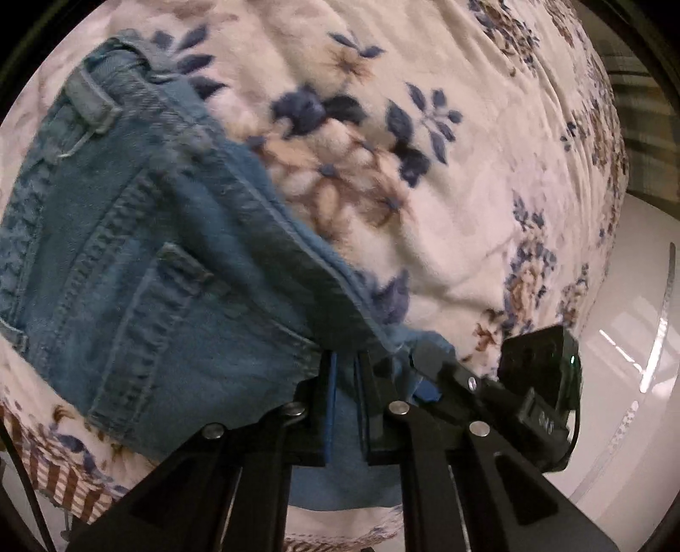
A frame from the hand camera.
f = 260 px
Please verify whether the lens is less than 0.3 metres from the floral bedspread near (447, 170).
yes
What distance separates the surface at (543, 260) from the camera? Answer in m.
approximately 0.279 metres
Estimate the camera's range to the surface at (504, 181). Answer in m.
approximately 0.207 metres
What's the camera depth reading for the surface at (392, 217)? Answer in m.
approximately 0.160 metres
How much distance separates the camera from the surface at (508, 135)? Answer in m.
approximately 0.195 metres
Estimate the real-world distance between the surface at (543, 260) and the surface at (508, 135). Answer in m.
approximately 0.182 metres
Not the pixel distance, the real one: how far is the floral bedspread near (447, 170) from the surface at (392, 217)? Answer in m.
approximately 0.065 metres
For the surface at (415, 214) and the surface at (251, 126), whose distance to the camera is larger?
the surface at (415, 214)
